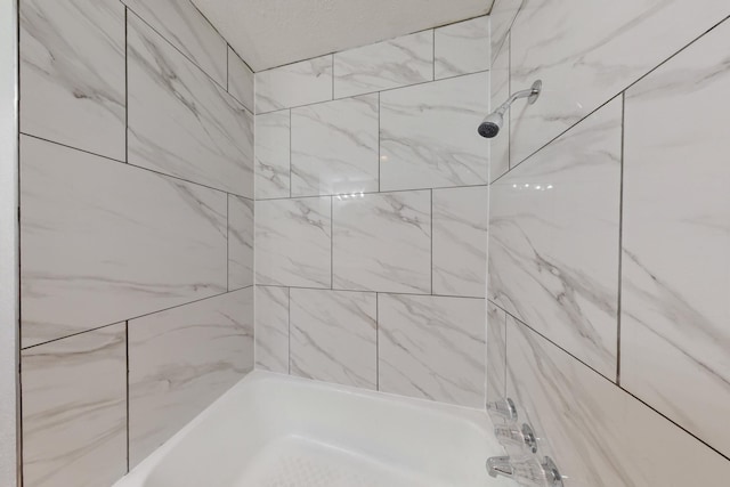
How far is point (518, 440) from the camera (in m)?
0.689
